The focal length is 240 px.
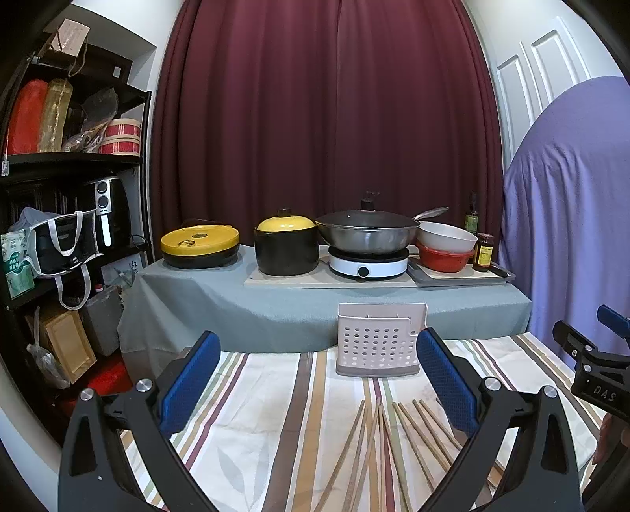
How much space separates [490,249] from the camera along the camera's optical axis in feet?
2.224

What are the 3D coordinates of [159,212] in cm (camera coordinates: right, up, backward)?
(-79.4, 26.2, -99.7)

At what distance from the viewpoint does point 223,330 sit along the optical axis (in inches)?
25.57

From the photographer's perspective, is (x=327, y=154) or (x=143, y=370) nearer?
(x=143, y=370)

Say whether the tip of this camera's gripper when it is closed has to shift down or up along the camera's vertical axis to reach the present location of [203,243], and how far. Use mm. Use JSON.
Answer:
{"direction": "up", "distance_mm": 103}

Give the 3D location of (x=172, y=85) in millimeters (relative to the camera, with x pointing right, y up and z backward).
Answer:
(-747, 921, -802)

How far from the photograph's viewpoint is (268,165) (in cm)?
102.1

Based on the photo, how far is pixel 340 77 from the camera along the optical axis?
0.832 meters

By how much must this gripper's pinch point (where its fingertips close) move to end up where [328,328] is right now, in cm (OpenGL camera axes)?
(2.7, -12.8, -48.1)

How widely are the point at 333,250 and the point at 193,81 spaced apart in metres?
1.129

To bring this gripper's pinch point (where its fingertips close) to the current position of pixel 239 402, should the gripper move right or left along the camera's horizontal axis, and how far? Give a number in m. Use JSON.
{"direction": "left", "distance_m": 0.150}

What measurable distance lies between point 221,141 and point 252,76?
37.9 cm

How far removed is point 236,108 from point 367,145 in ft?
2.115

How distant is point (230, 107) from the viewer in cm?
91.0

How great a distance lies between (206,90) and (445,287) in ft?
4.472

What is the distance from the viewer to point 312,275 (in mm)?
749

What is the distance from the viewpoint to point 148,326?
0.645 metres

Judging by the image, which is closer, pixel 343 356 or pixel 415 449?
pixel 415 449

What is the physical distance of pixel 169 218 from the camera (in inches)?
40.54

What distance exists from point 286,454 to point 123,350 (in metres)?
0.786

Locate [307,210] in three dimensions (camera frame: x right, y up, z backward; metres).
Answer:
(-0.050, 0.254, -1.108)

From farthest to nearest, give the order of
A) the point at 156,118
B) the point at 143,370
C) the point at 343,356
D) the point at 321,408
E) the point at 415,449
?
the point at 156,118 > the point at 143,370 > the point at 343,356 > the point at 321,408 > the point at 415,449

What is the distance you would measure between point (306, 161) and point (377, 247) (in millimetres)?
609

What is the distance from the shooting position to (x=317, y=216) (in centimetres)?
112.5

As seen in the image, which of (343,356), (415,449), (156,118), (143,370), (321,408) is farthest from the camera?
(156,118)

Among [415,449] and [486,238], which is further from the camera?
[486,238]

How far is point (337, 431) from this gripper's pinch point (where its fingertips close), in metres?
0.315
